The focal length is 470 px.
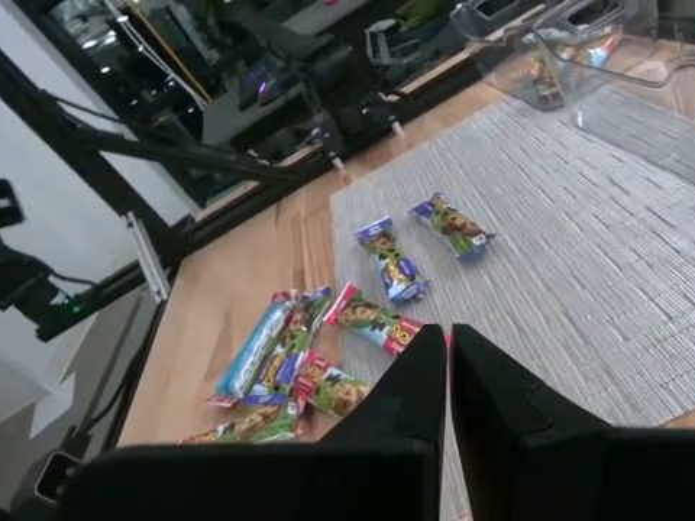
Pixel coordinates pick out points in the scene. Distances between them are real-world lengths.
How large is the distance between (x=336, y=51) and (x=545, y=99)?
12.37 inches

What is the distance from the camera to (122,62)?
3446 millimetres

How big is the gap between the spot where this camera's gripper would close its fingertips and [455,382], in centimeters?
2.2

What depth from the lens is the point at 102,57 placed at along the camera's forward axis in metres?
3.42

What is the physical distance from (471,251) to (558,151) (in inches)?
6.31

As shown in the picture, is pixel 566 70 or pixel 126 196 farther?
pixel 126 196

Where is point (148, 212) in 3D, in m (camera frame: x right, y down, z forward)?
(-0.311, -0.077, 0.776)

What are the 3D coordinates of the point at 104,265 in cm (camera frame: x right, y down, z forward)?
(-154.9, 3.3, 319.3)

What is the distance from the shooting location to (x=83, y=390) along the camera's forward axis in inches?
109.85

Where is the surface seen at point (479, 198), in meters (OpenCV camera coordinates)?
(0.137, -0.063, 0.469)

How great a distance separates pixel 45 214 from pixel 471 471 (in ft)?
11.22

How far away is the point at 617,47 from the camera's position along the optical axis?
483 mm

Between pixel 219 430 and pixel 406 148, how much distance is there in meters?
0.45

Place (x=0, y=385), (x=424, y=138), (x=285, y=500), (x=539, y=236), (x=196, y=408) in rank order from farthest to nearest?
(x=0, y=385)
(x=424, y=138)
(x=196, y=408)
(x=539, y=236)
(x=285, y=500)

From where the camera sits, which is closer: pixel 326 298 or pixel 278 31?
pixel 326 298

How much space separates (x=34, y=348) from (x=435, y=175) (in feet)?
10.44

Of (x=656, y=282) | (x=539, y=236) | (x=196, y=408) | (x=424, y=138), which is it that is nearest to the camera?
(x=656, y=282)

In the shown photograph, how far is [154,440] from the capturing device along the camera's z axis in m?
0.47

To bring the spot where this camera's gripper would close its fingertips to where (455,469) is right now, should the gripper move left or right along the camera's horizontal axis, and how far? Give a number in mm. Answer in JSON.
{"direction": "right", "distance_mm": 42}

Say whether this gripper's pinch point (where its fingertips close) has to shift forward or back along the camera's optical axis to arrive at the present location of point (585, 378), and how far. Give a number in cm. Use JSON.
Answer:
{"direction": "forward", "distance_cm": 16.0}

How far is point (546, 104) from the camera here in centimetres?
53.0

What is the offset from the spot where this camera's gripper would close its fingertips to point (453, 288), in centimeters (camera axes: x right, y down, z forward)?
(6.8, 0.5, 28.4)

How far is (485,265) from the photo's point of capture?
39.0cm

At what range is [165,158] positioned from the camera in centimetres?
74.0

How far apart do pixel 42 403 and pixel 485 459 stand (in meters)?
3.50

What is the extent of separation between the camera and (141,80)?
3.51 meters

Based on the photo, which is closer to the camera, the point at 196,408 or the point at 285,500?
the point at 285,500
